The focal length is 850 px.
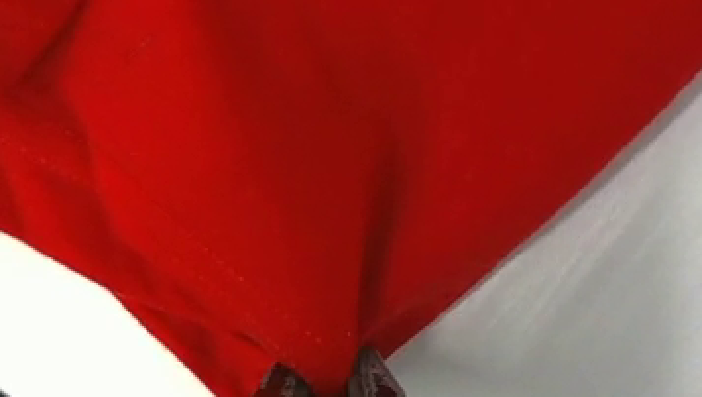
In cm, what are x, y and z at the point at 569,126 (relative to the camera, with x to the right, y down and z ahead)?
(3.3, -1.1, 13.1)

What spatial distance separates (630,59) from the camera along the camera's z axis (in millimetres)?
128

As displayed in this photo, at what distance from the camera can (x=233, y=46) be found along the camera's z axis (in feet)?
0.454

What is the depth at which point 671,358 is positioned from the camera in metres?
0.138

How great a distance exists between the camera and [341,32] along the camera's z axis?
13.5cm

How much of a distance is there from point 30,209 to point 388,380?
0.077m

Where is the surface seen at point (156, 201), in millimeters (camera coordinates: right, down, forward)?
(-33, 1, 145)

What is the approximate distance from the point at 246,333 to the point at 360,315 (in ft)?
0.068

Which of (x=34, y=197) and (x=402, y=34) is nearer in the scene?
(x=402, y=34)

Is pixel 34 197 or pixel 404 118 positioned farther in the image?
pixel 34 197

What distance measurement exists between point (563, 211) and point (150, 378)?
0.083 m

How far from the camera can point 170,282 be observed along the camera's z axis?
149mm

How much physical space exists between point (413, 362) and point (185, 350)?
42mm

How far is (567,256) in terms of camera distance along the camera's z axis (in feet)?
0.458

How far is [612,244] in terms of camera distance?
13.8 cm

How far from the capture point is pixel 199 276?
5.69 inches

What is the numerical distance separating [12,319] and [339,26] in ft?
0.291

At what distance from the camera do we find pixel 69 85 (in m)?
0.149

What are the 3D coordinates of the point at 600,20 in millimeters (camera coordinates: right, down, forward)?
(37, -26, 127)

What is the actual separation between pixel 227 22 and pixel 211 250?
37 mm

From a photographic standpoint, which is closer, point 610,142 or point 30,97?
point 610,142
